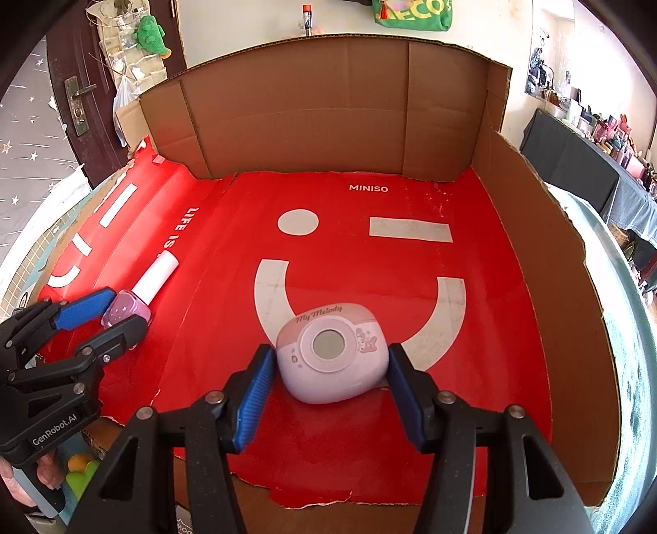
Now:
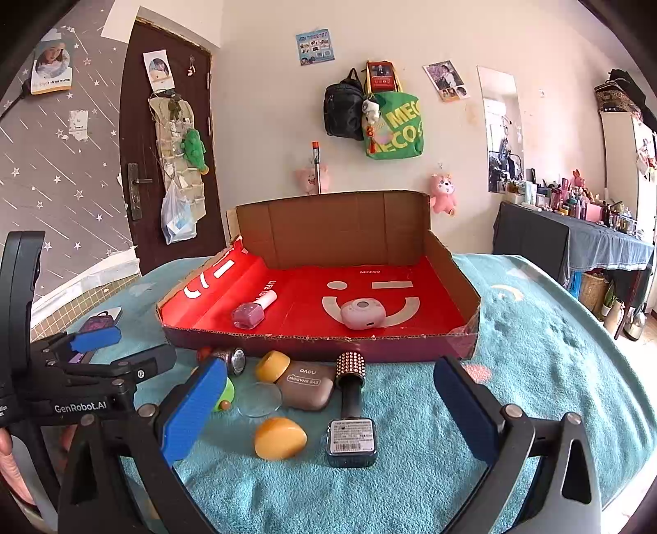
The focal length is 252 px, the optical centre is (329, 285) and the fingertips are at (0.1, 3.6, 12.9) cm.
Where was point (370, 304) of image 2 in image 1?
[346, 343]
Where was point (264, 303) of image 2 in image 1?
[151, 285]
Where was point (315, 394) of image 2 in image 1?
out of view
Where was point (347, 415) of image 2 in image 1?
out of view
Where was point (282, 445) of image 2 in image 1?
out of view
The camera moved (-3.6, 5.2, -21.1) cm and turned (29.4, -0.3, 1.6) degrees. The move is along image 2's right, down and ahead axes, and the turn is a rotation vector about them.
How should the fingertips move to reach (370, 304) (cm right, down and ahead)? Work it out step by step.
In image 1: (346, 343)
Lens distortion: small
Without the rotation = (346, 343) rotated by (-29.4, 0.3, -1.6) degrees = (357, 514)
Shift in y = 514 − 304 = 210 px
Pixels from centre = 514 − 285 = 229 px
Depth = (focal length × move down − pixels from centre × move ahead) ÷ shift = (252 × 5.2 − 229 × (-21.1)) ÷ 210 = (1310.4 − (-4831.9)) ÷ 210 = 6142.3 ÷ 210 = 29.2 cm
Right of the camera = (x − centre x) × depth ÷ focal length = (370 − 329) × 29.2 ÷ 252 = 4.8 cm
Down from the camera = (y − centre y) × depth ÷ focal length = (304 − 285) × 29.2 ÷ 252 = 2.2 cm
From the fingertips = (right, down, depth) − fingertips = (4.8, 2.2, 29.2) − (0.1, 3.6, 12.9) = (4.7, -1.4, 16.3) cm
Between the fingers? no
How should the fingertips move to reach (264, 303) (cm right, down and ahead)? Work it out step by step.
In image 1: (151, 285)
Lens distortion: too large to triangulate
Depth ≈ 34.0 cm
Right of the camera ≈ -9.0 cm
Down from the camera ≈ 2.5 cm
From the fingertips = (right, down, depth) − fingertips = (-9.0, 2.5, 34.0) − (0.1, 3.6, 12.9) = (-9.1, -1.1, 21.1) cm
Between the fingers? no
